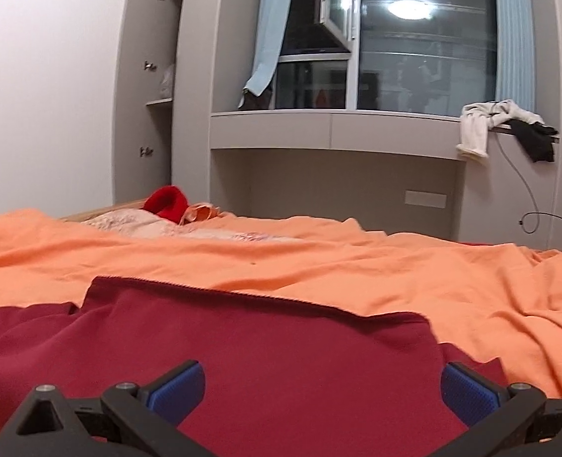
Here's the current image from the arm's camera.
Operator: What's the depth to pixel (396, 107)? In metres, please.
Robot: 2.435 metres
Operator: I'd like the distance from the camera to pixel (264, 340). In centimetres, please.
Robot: 30.8 centimetres
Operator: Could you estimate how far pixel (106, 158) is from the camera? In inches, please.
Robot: 79.3 inches
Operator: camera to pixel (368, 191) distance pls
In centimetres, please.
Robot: 229.7 centimetres
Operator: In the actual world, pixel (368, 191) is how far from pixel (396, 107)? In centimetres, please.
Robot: 68.8 centimetres
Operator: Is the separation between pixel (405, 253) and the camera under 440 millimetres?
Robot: no
